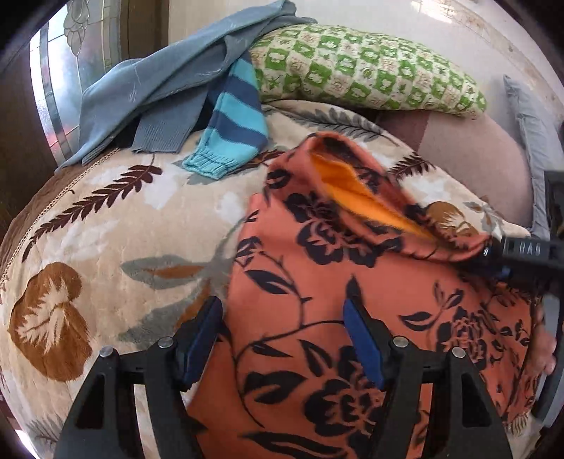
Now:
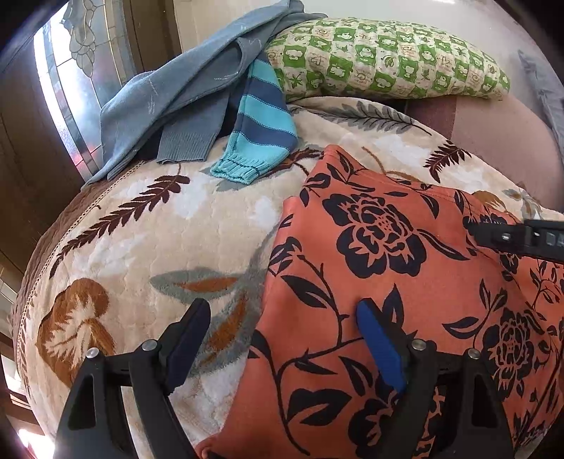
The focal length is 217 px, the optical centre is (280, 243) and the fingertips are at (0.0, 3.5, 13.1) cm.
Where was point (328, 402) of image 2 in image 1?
[278, 383]
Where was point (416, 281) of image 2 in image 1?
[372, 273]
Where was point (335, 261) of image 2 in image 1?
[295, 252]
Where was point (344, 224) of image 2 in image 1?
[305, 220]
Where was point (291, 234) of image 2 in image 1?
[256, 229]
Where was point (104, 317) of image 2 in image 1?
[77, 300]
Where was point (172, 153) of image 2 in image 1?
[147, 142]
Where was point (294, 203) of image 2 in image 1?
[259, 199]
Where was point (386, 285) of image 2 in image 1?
[344, 273]
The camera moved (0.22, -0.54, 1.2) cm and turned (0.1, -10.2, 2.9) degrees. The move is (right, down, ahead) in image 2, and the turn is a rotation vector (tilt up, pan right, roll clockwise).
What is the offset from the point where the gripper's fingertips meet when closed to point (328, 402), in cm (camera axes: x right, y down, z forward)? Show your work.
Match in image 1: (278, 383)
Lens distortion: too large to triangulate
Depth by eye ≈ 7.8 cm
Right of the camera ≈ 2.2 cm
Down from the camera ≈ 7.3 cm
Offset = (right, down, depth) − fingertips = (2.2, 7.3, 7.8) − (0.0, 3.5, 13.1) = (2.2, 3.8, -5.3) cm
Is that point where the fingertips would close? no
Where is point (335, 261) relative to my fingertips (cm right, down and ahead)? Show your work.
Match in image 1: (295, 252)
Lens distortion: small
Corrected for the turn = (295, 252) rotated by (-0.1, 10.2, -2.9) degrees = (335, 251)
Disparity in y = 251 − 261 = -10 px
Pixels from centre = 251 − 243 = 8 px
Depth = (focal length × move down − pixels from centre × move ahead) / disparity = (217 × (-0.54) − 8 × 1.2) / (-10) = (-117.18 − 9.6) / (-10) = -126.78 / (-10) = 12.7 cm
Right of the camera = (x − centre x) × depth / focal length = (335 − 280) × 12.7 / 217 = 3.2 cm
Down from the camera = (y − centre y) × depth / focal length = (261 − 243) × 12.7 / 217 = 1.1 cm
Offset = (right, down, depth) − fingertips = (3.2, 1.1, 12.7) − (0.0, 3.5, 13.1) = (3.2, -2.4, -0.4) cm
Is that point where the fingertips would close? no
